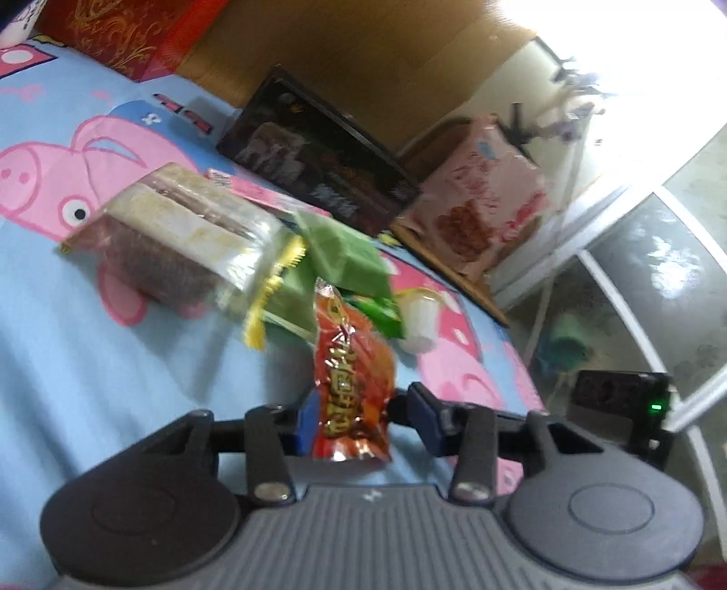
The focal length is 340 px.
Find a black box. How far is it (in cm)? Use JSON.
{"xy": [318, 168], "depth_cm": 28.4}
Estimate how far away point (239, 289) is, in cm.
12.7
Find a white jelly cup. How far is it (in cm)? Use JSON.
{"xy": [420, 318], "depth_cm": 26.8}
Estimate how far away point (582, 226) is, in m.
0.654
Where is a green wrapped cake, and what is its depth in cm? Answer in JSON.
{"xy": [346, 248], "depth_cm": 20.9}
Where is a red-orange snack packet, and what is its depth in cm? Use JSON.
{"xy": [352, 377], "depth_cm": 14.6}
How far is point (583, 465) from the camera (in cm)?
6.1
